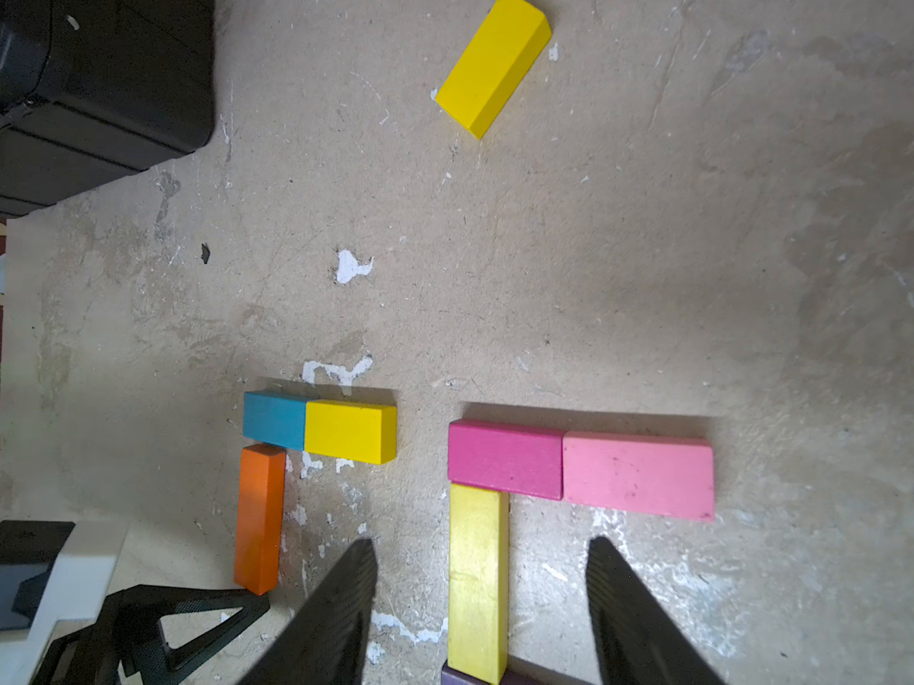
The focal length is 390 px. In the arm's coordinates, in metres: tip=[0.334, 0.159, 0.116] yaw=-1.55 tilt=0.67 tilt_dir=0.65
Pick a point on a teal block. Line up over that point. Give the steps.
Teal block: at (275, 420)
Going straight down, the gripper lands at: (561, 471)
Error right in the image: about -0.190 m
Error up in the image: about 0.010 m
Image right, in the arm's axes = (cos(yaw), sin(yaw)) = (cos(-1.55), sin(-1.55)) = (0.021, -1.000)
Image up, in the arm's axes = (-sin(yaw), cos(yaw)) = (1.000, 0.021)
Move = error right * image right + error up * image up = -0.190 * (0.021, -1.000) + 0.010 * (1.000, 0.021) = (0.006, 0.190) m
Target = tip + move = (0.334, 0.159) + (0.006, 0.190) = (0.340, 0.349) m
Length of the move = sqrt(0.006^2 + 0.190^2) = 0.190 m
Lined up to begin with (within 0.02 m)? 0.190 >= 0.02, so no
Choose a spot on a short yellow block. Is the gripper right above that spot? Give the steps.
Short yellow block: at (349, 432)
Going straight down, the gripper lands at: (561, 471)
Error right in the image: about -0.126 m
Error up in the image: about 0.008 m
Image right, in the arm's axes = (cos(yaw), sin(yaw)) = (cos(-1.55), sin(-1.55)) = (0.021, -1.000)
Image up, in the arm's axes = (-sin(yaw), cos(yaw)) = (1.000, 0.021)
Move = error right * image right + error up * image up = -0.126 * (0.021, -1.000) + 0.008 * (1.000, 0.021) = (0.005, 0.126) m
Target = tip + move = (0.334, 0.159) + (0.005, 0.126) = (0.339, 0.285) m
Length of the move = sqrt(0.005^2 + 0.126^2) = 0.126 m
Lined up (within 0.02 m)? 0.126 >= 0.02, so no
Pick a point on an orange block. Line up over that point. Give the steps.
Orange block: at (260, 515)
Going straight down, the gripper lands at: (561, 471)
Error right in the image: about -0.203 m
Error up in the image: about -0.051 m
Image right, in the arm's axes = (cos(yaw), sin(yaw)) = (cos(-1.55), sin(-1.55)) = (0.021, -1.000)
Image up, in the arm's axes = (-sin(yaw), cos(yaw)) = (1.000, 0.021)
Move = error right * image right + error up * image up = -0.203 * (0.021, -1.000) + (-0.051) * (1.000, 0.021) = (-0.055, 0.202) m
Target = tip + move = (0.334, 0.159) + (-0.055, 0.202) = (0.279, 0.361) m
Length of the move = sqrt((-0.055)^2 + 0.202^2) = 0.209 m
Lined up to begin with (within 0.02 m)? 0.209 >= 0.02, so no
